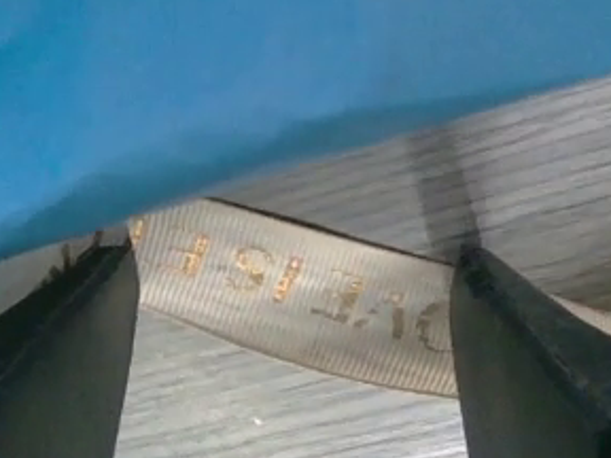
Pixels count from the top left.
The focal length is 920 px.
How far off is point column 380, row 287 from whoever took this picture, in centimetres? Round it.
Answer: around 15 centimetres
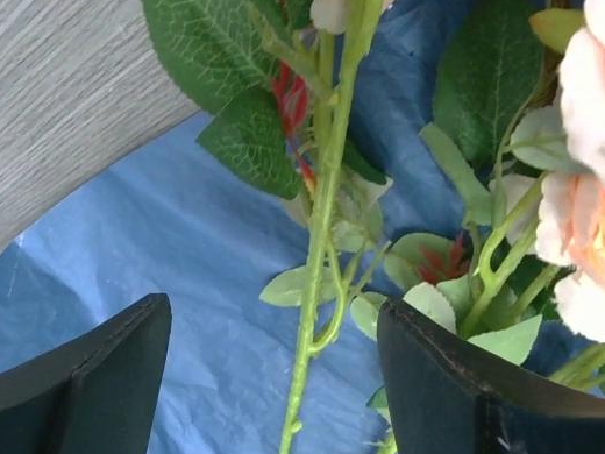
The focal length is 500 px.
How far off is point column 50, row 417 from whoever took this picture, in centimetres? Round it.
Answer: around 7 centimetres
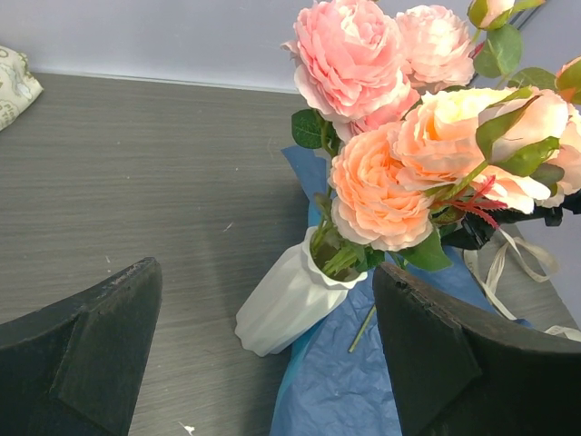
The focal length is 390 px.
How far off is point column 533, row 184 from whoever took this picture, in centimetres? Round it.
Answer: around 18 centimetres
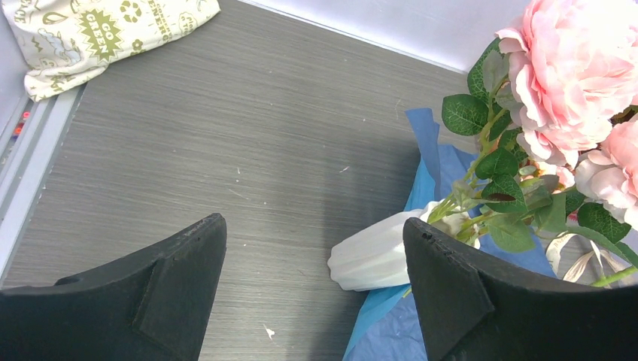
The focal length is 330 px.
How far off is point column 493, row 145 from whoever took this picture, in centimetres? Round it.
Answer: around 25 centimetres
